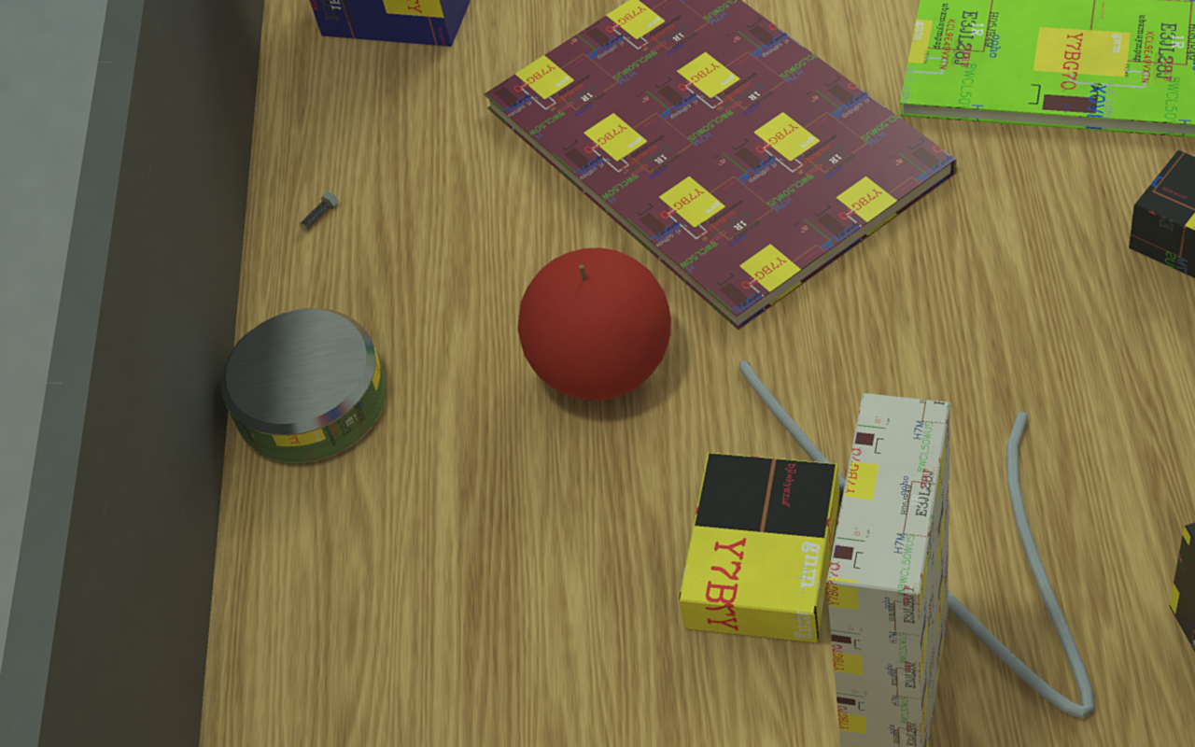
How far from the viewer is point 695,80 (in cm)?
116.4

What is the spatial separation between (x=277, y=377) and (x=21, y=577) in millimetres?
261

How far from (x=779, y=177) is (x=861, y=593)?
0.40 m

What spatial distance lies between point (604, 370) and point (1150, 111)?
0.36m

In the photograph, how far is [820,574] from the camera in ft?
3.06

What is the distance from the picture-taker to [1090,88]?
1120 mm

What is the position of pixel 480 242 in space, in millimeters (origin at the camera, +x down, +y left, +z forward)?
(-76, 68, 1128)

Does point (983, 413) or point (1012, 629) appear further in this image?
point (983, 413)

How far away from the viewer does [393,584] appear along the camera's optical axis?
1.00 meters

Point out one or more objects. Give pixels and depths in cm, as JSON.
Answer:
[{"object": "can", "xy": [303, 385], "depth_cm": 103.8}, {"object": "bolt", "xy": [319, 210], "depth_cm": 115.2}]

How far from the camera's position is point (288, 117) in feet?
3.98

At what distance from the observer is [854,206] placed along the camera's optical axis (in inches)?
42.85

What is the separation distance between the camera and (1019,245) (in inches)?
42.22

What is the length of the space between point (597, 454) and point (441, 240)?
0.18 meters

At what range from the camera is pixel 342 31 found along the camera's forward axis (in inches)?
48.93

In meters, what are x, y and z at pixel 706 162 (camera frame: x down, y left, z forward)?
(-0.121, -0.063, 1.124)

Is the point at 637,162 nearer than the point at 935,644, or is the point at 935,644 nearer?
the point at 935,644

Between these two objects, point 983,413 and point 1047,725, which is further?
point 983,413
